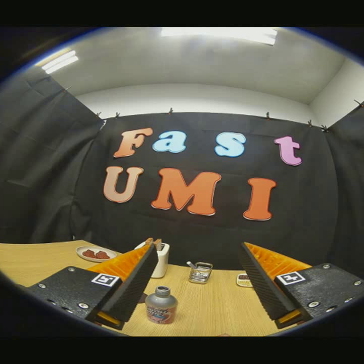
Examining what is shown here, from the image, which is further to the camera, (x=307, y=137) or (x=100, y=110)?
(x=100, y=110)

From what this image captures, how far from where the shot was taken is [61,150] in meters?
0.896

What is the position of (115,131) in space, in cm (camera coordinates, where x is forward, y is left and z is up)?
(117.5, 52.6, 45.4)

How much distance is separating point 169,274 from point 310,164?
3.726 feet

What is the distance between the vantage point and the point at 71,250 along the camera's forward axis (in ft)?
2.247

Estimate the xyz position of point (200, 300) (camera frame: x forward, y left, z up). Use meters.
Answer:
(0.435, -0.055, -0.481)

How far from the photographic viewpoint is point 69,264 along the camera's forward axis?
507 mm

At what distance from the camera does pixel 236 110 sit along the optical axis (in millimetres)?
1553

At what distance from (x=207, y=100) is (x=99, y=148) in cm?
126.8

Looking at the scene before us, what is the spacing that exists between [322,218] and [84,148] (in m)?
1.755

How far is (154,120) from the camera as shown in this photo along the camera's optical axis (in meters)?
1.139

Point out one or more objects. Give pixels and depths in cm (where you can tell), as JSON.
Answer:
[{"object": "wooden table", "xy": [214, 308], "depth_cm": 37.8}, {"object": "small wire basket", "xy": [200, 272]}, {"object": "small grey bottle", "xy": [161, 304]}, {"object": "white plate", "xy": [96, 253], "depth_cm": 71.7}, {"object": "white cup-like container", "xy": [161, 262]}]

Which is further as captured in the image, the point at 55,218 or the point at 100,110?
the point at 100,110

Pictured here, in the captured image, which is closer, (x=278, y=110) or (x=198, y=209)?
(x=198, y=209)

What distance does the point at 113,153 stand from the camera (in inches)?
43.92

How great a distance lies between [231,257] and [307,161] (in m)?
0.850

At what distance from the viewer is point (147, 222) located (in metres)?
0.934

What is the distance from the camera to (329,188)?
2.552 ft
